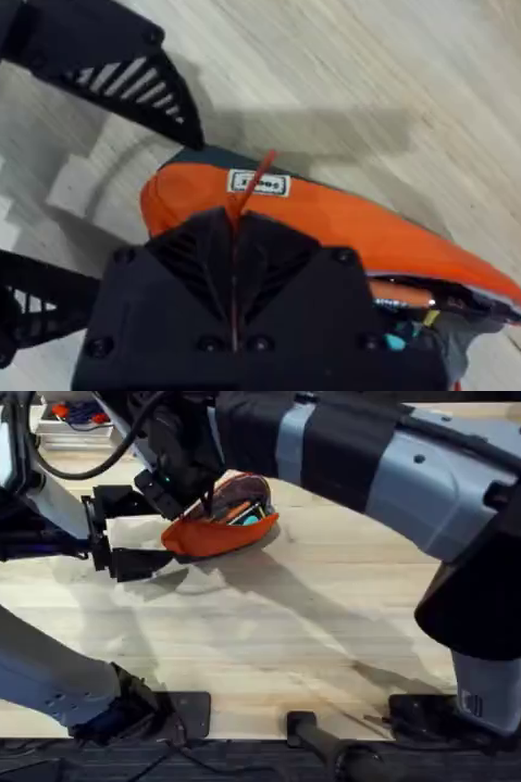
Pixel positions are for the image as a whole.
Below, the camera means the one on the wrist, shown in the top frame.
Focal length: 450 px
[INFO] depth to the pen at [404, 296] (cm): 27.2
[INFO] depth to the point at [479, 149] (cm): 31.9
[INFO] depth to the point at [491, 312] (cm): 26.8
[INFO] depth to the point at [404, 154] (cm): 31.6
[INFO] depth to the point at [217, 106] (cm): 30.5
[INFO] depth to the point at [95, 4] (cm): 17.0
